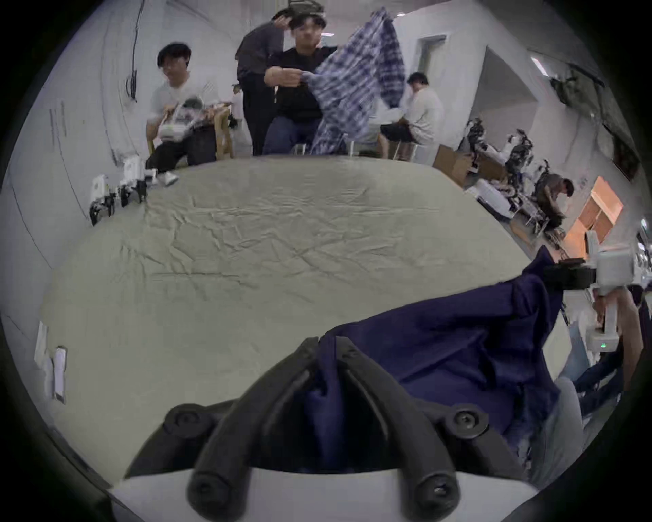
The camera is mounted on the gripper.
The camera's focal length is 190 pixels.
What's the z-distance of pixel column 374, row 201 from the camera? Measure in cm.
Roughly 59.1 cm

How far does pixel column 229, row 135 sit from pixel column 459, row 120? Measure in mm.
Roughly 2860 mm

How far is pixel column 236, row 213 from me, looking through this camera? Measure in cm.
Roughly 49.6 cm

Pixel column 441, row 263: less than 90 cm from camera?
Yes

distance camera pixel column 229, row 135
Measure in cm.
Roughly 110.9 cm

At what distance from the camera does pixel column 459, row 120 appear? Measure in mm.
Roughly 1779 mm

